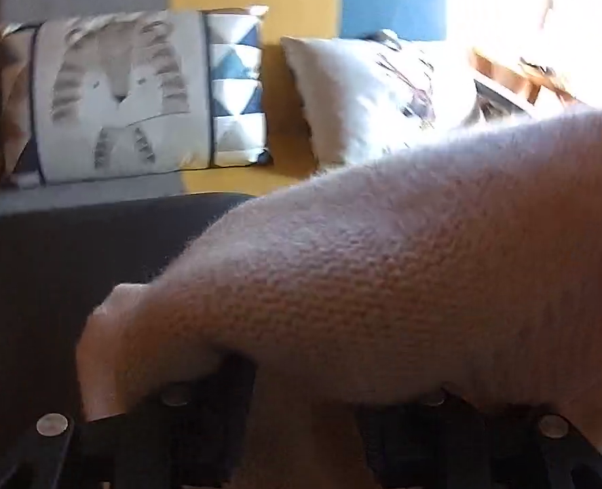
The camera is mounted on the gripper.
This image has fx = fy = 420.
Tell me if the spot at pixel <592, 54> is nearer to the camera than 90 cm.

no

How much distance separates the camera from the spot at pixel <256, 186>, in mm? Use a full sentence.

Along the camera's viewing axis, the spot at pixel <256, 186> is 743 mm out.

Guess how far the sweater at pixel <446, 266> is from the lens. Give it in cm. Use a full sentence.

From the viewpoint of this photo, the sweater at pixel <446, 266> is 7 cm away.

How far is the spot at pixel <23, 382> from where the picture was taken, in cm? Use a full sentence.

Along the camera's viewing axis, the spot at pixel <23, 382> is 21 cm out.

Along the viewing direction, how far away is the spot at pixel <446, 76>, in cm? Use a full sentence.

The distance between the lens and the spot at pixel <446, 76> is 88 cm.

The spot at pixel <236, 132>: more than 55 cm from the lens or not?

yes

